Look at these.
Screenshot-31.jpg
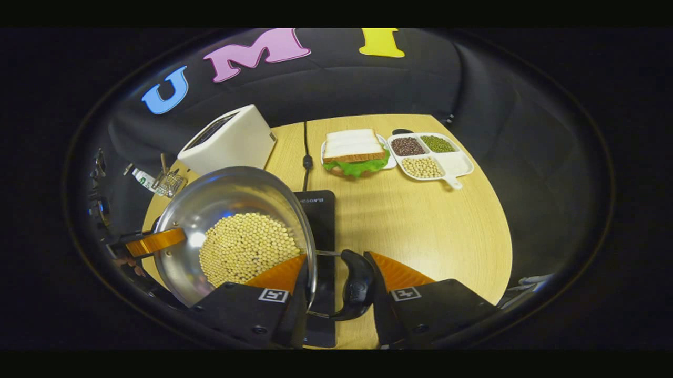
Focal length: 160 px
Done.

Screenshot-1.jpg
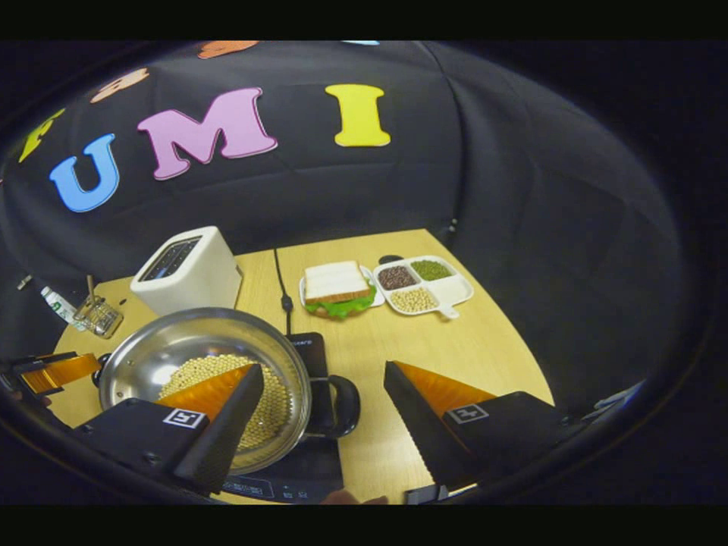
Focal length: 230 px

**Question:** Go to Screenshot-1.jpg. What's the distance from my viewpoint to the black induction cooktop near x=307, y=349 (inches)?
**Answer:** 9.9 inches.

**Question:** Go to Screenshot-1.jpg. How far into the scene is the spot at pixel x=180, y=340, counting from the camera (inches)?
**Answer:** 7.8 inches.

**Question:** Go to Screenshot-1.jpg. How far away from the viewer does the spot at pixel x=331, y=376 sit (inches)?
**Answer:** 8.7 inches.

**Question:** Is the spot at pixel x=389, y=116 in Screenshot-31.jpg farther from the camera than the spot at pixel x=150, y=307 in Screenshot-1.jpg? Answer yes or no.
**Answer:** Yes.

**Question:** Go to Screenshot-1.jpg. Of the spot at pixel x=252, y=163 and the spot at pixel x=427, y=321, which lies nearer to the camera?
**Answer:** The spot at pixel x=427, y=321.

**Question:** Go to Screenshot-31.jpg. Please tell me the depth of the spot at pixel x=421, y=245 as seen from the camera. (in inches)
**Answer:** 7.0 inches.

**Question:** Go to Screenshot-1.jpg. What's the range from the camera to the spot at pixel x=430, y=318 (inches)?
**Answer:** 12.8 inches.

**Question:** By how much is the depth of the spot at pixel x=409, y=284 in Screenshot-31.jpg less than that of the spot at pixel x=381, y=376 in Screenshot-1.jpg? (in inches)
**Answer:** 6.8 inches.

